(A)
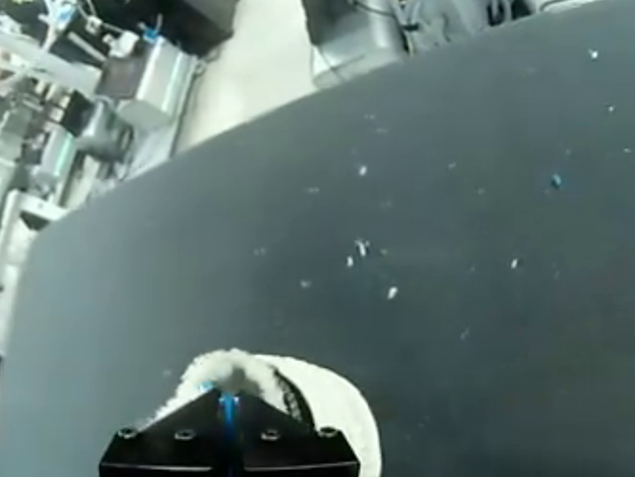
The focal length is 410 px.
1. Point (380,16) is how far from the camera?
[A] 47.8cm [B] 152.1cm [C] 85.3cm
[C] 85.3cm
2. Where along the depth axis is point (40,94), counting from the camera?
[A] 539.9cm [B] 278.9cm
[B] 278.9cm
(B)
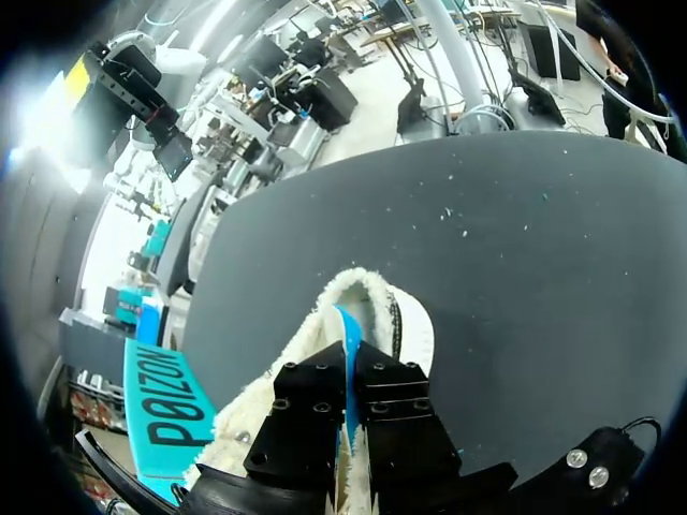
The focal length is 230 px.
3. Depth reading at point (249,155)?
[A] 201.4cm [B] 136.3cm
[A] 201.4cm
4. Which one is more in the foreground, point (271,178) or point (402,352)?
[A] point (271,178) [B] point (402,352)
[B] point (402,352)
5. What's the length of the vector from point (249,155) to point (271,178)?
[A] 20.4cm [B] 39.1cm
[B] 39.1cm
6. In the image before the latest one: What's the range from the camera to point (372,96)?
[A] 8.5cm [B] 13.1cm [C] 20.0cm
[C] 20.0cm
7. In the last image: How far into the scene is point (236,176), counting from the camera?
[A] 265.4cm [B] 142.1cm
[A] 265.4cm
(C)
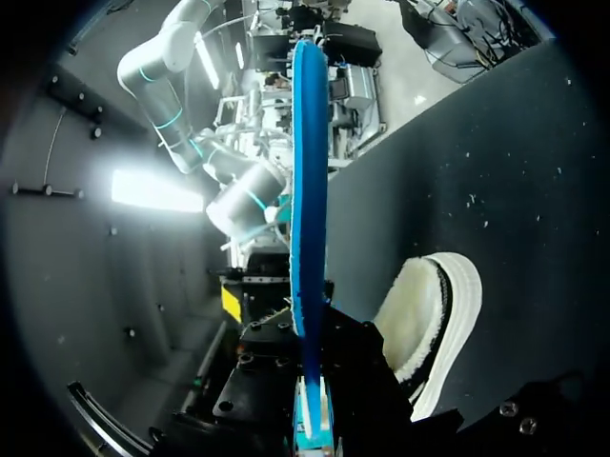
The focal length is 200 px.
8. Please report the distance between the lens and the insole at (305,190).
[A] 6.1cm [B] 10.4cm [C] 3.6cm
[A] 6.1cm
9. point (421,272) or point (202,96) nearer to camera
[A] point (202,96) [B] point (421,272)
[B] point (421,272)
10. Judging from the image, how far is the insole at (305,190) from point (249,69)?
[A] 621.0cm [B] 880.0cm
[A] 621.0cm
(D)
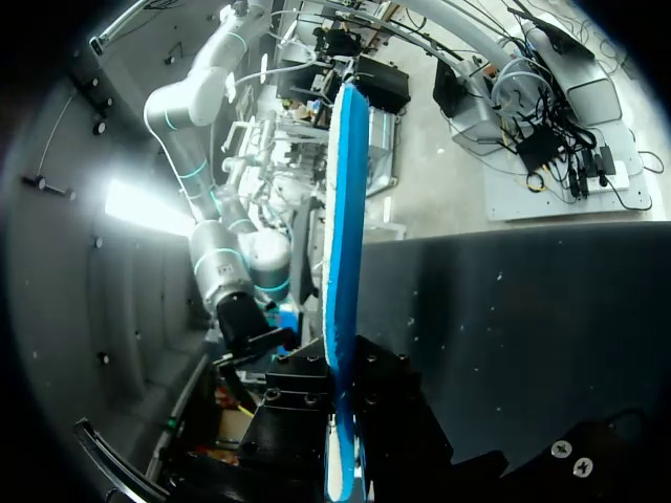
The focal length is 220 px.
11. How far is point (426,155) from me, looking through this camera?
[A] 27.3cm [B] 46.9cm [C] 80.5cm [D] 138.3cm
[D] 138.3cm
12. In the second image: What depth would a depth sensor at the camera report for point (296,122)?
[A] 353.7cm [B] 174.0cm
[B] 174.0cm
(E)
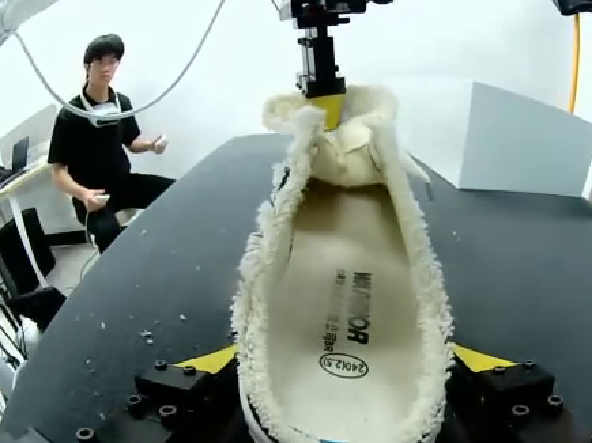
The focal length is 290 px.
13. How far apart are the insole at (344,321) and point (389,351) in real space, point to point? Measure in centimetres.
2.0cm
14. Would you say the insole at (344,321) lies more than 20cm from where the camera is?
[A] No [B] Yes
[A] No
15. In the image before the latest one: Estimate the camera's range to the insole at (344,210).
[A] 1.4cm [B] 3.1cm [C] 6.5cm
[C] 6.5cm
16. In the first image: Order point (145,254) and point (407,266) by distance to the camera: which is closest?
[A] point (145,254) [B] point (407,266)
[B] point (407,266)
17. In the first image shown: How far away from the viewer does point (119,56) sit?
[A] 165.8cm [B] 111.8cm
[A] 165.8cm
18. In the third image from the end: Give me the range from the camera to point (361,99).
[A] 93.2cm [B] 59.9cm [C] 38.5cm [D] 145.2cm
[D] 145.2cm
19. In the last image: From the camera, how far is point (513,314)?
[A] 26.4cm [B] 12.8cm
[B] 12.8cm
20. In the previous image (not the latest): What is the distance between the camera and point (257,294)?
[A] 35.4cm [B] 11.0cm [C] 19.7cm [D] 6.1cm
[A] 35.4cm
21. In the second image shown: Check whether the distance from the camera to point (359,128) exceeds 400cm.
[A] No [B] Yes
[A] No
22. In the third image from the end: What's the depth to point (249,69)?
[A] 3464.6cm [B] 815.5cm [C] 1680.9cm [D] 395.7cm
[D] 395.7cm
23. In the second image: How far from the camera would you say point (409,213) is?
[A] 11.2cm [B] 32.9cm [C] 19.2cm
[C] 19.2cm
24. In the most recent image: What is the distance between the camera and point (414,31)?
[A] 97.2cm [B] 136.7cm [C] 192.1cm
[A] 97.2cm
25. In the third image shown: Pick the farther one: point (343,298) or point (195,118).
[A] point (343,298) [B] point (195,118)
[B] point (195,118)
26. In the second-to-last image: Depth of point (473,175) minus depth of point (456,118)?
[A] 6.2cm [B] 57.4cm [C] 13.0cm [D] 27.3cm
[D] 27.3cm
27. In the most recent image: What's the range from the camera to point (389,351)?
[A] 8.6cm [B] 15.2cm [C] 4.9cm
[A] 8.6cm
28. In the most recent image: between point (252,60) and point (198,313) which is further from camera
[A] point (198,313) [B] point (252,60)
[B] point (252,60)
